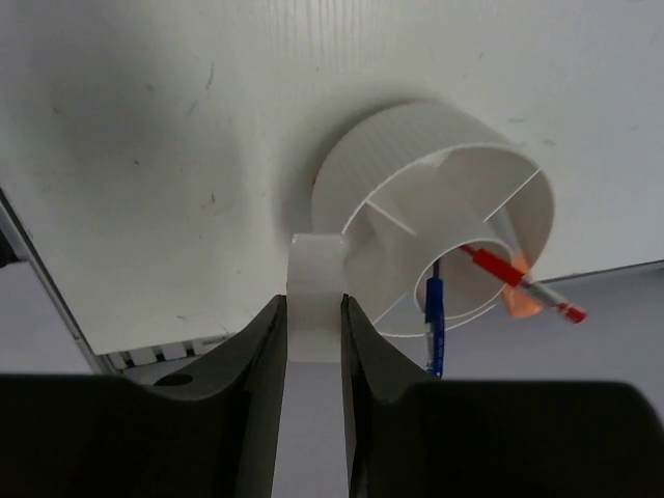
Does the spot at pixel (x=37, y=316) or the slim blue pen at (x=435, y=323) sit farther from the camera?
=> the spot at pixel (x=37, y=316)
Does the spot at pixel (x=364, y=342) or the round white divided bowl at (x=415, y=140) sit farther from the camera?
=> the round white divided bowl at (x=415, y=140)
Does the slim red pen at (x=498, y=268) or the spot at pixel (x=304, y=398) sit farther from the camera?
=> the spot at pixel (x=304, y=398)
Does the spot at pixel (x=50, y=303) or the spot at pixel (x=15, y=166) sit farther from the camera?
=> the spot at pixel (x=50, y=303)
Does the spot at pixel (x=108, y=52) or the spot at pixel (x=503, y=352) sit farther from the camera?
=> the spot at pixel (x=503, y=352)
